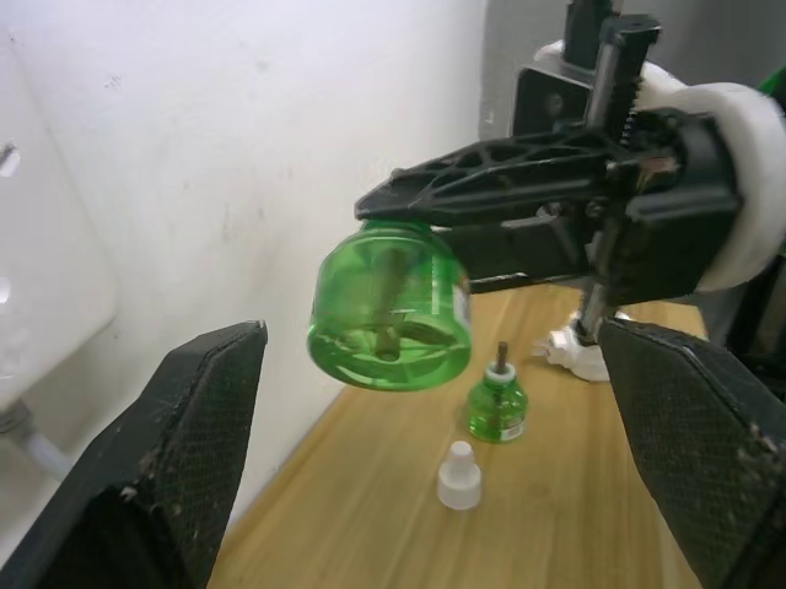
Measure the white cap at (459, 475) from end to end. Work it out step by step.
Actual span ≈ 4.1 cm
Edges: (459, 441), (459, 509)
Span in the image = 509 - 441 = 68 px
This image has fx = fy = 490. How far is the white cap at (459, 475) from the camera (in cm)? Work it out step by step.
Depth = focal length × actual span / span in the image = 490 × 4.1 / 68 = 29.5 cm
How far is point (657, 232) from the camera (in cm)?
12.4
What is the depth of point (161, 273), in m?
0.216
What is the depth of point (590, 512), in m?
0.275
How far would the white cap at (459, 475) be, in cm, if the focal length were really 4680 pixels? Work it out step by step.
Depth = focal length × actual span / span in the image = 4680 × 4.1 / 68 = 282.2 cm
